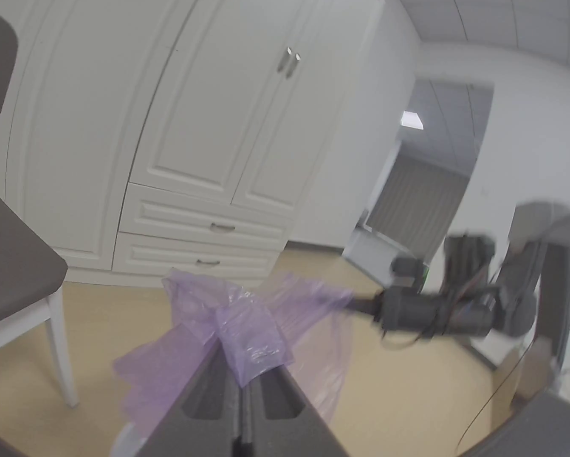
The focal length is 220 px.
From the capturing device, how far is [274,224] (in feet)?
3.487

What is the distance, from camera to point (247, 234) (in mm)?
989

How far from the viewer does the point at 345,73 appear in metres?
0.900

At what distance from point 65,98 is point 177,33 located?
0.377m

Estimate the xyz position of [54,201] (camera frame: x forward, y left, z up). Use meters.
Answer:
(0.440, 0.697, 0.081)

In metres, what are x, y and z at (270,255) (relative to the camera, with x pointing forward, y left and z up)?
(1.150, 0.075, -0.143)

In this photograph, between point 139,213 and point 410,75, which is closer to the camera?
point 139,213

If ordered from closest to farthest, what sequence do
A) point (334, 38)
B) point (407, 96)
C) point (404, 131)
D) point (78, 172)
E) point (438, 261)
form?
1. point (78, 172)
2. point (334, 38)
3. point (438, 261)
4. point (407, 96)
5. point (404, 131)

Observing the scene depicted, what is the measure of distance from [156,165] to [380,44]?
7.417ft

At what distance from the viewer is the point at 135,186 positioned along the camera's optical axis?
1.949 ft

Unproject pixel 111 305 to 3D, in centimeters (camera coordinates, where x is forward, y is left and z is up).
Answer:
(61.8, 61.8, -29.3)

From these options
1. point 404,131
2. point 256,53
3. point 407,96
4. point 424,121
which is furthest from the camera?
point 404,131

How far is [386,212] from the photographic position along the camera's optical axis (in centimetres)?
595.8

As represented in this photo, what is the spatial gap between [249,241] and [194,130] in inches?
21.55

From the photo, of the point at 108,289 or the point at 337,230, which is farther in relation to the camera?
the point at 337,230

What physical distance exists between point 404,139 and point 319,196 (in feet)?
17.258

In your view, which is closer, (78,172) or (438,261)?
(78,172)

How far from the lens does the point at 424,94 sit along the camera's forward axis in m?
3.202

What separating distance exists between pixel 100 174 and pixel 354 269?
95.10 inches

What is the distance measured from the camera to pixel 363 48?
2.923 feet

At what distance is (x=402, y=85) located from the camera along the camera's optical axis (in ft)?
6.892

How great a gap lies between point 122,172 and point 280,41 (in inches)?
28.61

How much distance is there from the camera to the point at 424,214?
20.194 ft
